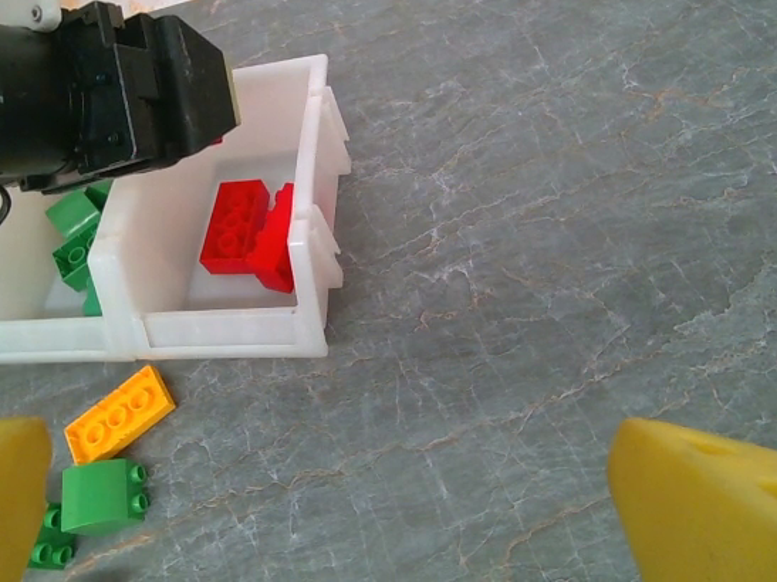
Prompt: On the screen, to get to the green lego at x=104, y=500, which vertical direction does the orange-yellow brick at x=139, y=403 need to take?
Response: down

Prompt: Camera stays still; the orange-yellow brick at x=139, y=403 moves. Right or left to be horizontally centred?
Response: right

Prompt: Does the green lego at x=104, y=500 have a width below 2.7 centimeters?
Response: no

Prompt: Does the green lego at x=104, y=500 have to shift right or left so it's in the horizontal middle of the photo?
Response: right

